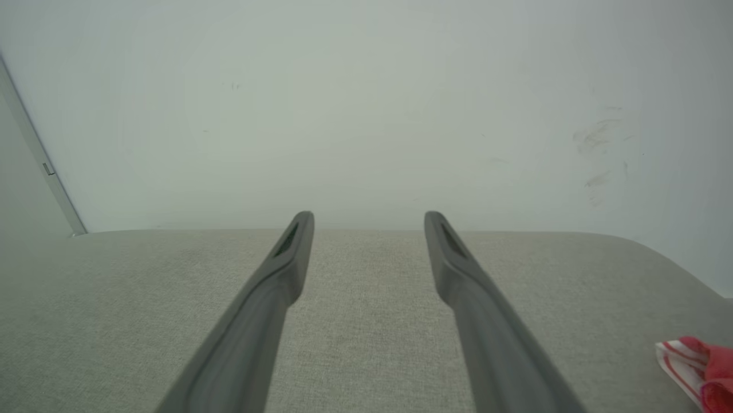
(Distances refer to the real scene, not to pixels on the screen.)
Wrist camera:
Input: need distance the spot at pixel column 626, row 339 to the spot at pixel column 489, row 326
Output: distance from the spot at pixel column 626, row 339 to the spot at pixel column 489, row 326 is roughly 28.5 centimetres
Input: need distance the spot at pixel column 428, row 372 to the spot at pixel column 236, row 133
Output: distance from the spot at pixel column 428, row 372 to the spot at pixel column 236, row 133 is roughly 61.6 centimetres
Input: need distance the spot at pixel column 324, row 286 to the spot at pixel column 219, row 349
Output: distance from the spot at pixel column 324, row 286 to the spot at pixel column 219, row 349 is roughly 28.0 centimetres
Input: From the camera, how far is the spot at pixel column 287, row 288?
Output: The photo places the spot at pixel column 287, row 288 at a depth of 8.3 centimetres.
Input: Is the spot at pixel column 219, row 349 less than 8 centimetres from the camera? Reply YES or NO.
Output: YES.
